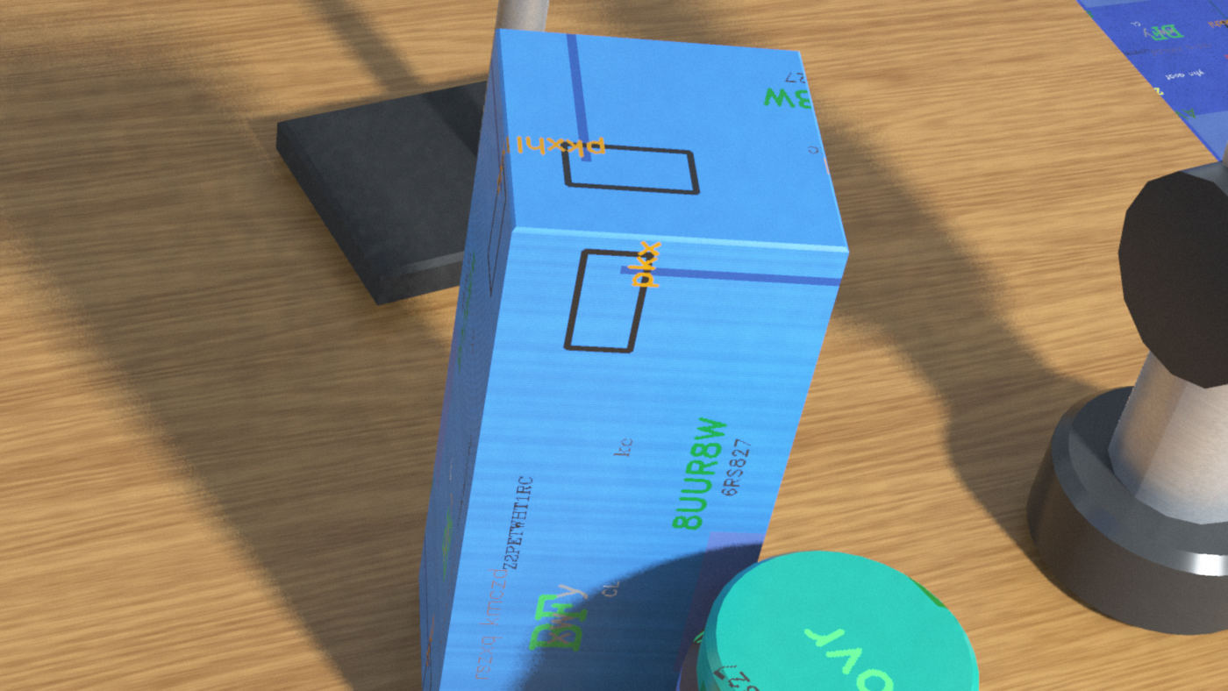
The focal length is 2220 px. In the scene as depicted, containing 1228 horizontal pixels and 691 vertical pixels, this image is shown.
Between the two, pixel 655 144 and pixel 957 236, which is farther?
pixel 957 236

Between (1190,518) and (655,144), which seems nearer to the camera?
(655,144)

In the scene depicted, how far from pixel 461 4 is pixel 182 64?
113 mm

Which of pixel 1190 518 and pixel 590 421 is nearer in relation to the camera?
pixel 590 421

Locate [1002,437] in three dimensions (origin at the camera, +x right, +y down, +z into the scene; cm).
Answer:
(12.4, 2.9, 71.0)

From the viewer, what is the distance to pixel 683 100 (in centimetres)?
49.2

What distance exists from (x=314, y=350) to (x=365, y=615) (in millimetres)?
107

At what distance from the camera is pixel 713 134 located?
0.48 metres

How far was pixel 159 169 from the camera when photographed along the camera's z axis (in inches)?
29.26

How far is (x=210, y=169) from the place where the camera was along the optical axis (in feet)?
2.45

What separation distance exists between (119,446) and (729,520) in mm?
216

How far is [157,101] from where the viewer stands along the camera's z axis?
77.0cm

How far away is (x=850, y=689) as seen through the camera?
1.588 ft

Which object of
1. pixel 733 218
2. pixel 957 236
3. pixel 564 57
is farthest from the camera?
pixel 957 236

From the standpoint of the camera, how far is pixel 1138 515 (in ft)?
2.11

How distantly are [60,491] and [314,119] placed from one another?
0.577 feet

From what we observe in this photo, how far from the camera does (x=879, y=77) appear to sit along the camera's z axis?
2.778 feet

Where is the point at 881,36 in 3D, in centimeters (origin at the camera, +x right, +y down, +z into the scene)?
(10.4, -12.1, 86.8)

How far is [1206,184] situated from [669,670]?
188mm

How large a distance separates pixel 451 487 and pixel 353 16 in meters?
0.32

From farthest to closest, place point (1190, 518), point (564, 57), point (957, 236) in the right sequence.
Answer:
point (957, 236) → point (1190, 518) → point (564, 57)

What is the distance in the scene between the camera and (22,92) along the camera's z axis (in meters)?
0.76

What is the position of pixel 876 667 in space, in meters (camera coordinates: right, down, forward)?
(0.058, 0.071, 0.490)
